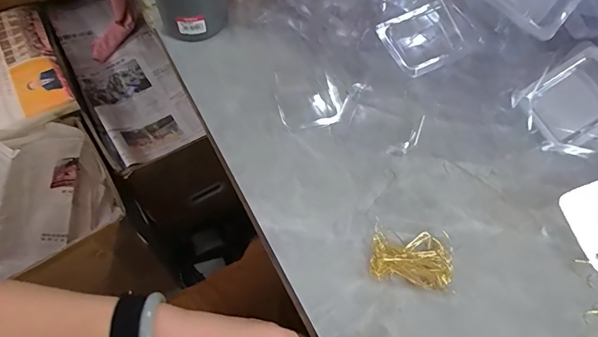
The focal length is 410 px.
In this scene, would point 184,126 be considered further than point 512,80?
Yes

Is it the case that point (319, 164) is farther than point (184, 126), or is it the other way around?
point (184, 126)

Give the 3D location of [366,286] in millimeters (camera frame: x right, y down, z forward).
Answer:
(61, 107, 367)

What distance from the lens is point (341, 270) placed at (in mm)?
372

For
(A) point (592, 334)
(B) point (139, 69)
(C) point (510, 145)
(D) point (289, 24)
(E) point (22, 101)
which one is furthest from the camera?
(B) point (139, 69)

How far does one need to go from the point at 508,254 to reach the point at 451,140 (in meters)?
0.132

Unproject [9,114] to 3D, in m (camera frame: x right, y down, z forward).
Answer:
(-0.575, -0.107, 0.806)

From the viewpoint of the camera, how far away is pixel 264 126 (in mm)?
455

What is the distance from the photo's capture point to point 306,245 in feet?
1.250

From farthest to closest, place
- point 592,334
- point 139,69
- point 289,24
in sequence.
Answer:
point 139,69, point 289,24, point 592,334

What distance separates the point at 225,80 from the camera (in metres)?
0.494

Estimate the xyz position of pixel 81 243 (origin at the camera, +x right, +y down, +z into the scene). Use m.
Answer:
(-0.390, 0.135, 0.726)

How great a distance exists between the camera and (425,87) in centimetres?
47.4

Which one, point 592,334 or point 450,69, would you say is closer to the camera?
point 592,334

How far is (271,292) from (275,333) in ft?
0.455

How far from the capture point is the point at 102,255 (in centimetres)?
76.9

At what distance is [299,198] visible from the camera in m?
0.406

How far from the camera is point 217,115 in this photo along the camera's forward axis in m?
0.469

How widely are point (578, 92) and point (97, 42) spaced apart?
1002 mm

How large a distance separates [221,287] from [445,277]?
295 mm

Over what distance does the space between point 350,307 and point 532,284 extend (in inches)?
6.58

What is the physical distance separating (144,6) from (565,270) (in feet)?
1.926

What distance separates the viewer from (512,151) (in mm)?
445
